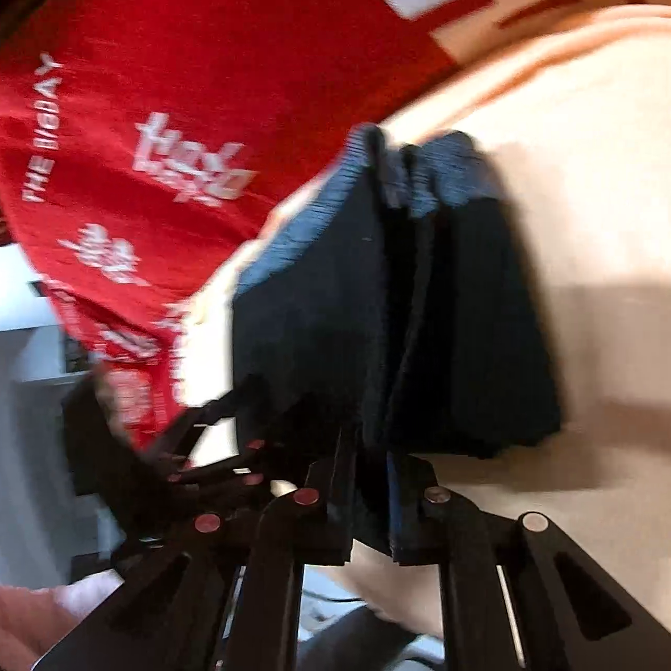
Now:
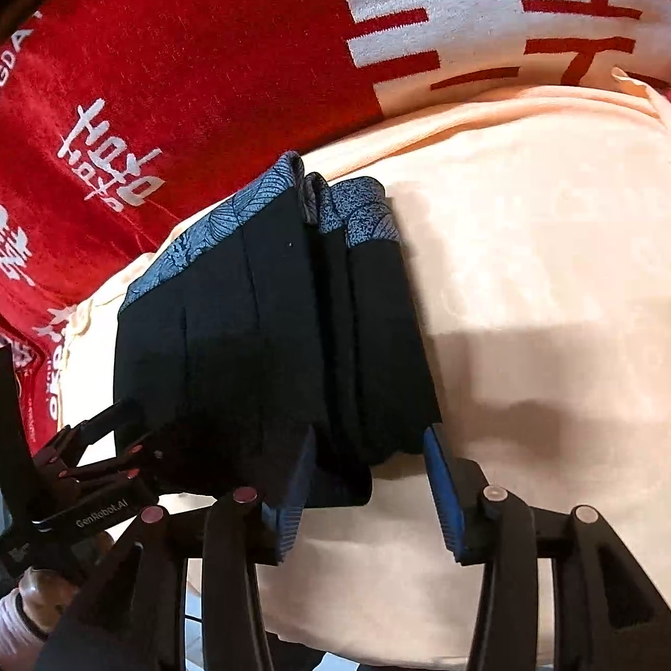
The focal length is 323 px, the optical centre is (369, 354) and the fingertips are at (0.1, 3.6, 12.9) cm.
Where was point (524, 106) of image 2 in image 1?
[603, 31]
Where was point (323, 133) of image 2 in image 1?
[397, 95]
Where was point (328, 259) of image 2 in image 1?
[416, 243]
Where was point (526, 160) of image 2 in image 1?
[623, 92]
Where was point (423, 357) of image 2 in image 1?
[536, 340]
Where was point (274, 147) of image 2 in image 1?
[350, 120]
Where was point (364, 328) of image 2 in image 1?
[463, 308]
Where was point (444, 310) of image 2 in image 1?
[563, 278]
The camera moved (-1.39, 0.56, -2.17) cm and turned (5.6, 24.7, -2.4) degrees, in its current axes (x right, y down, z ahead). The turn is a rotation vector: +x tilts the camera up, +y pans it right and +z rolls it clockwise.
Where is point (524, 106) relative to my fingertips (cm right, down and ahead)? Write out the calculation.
Same point in image 1: (603, 31)
Lens distortion: too large to triangulate
Depth by eye ≈ 16.7 cm
Right of the camera ≈ 11.7 cm
Down from the camera ≈ -18.6 cm
Offset = (right, down, depth) - fingertips = (11.7, -18.6, 16.7) - (0.1, 3.6, 12.9) = (11.6, -22.2, 3.8) cm
Between the fingers? no
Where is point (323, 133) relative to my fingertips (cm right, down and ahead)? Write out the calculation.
Same point in image 1: (397, 95)
Lens distortion: too large to triangulate
Depth by eye ≈ 21.5 cm
Right of the camera ≈ -3.7 cm
Down from the camera ≈ -17.9 cm
Offset = (right, down, depth) - fingertips = (-3.7, -17.9, 21.5) - (0.1, 3.6, 12.9) = (-3.8, -21.5, 8.6) cm
Between the fingers? no
